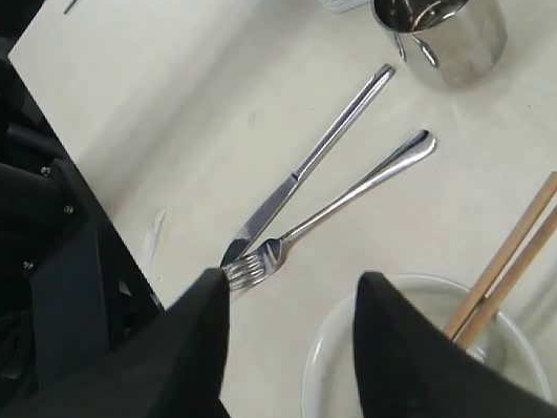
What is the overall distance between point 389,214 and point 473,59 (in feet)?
0.378

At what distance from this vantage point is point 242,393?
15.22 inches

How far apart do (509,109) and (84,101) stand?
1.568ft

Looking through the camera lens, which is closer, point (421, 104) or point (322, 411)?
point (322, 411)

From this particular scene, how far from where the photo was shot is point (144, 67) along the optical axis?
0.570 metres

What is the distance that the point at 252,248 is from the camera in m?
0.416

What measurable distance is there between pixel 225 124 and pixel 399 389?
41.0 centimetres

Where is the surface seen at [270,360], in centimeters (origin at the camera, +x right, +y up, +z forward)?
(-0.6, -10.9, 38.1)

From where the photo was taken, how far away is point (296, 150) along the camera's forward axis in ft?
1.377

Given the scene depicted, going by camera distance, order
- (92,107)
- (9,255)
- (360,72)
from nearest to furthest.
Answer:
1. (360,72)
2. (9,255)
3. (92,107)

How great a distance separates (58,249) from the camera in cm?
52.6

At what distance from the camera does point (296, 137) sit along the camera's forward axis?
1.390 ft

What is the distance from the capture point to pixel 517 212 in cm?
31.6

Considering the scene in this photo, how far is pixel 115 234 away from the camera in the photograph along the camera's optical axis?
0.520 meters

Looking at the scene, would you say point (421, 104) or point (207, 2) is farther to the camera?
point (207, 2)

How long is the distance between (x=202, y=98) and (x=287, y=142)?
0.403 feet

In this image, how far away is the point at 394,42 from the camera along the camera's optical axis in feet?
1.064

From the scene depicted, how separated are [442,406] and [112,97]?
22.83 inches

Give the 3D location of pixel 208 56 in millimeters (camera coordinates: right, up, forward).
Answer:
(-71, 154, 515)

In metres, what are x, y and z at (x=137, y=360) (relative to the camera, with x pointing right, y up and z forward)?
(-0.020, -0.022, 0.078)

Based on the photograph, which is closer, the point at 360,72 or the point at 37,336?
the point at 360,72

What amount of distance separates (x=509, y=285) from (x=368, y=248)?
11.8cm

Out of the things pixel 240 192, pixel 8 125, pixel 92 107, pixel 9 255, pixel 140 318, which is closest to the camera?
pixel 240 192
